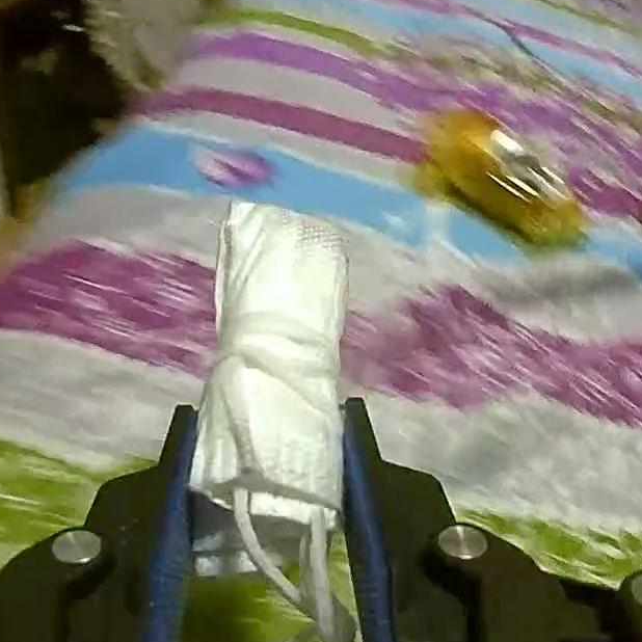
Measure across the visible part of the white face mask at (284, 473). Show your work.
Actual span ≈ 2.4 cm
Opposite edges: (191, 477), (341, 472)
Span in the image = √((341 - 191)² + (477 - 472)²) = 150 px
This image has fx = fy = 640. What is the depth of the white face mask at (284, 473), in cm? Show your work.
Distance from the camera = focal length · actual span / span in the image = 640 · 2.4 / 150 = 10.2 cm
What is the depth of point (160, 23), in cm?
147.2
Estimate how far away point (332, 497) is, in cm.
9.5
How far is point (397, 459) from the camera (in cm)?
20.2
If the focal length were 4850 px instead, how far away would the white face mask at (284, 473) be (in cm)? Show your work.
Distance from the camera = focal length · actual span / span in the image = 4850 · 2.4 / 150 = 77.6 cm
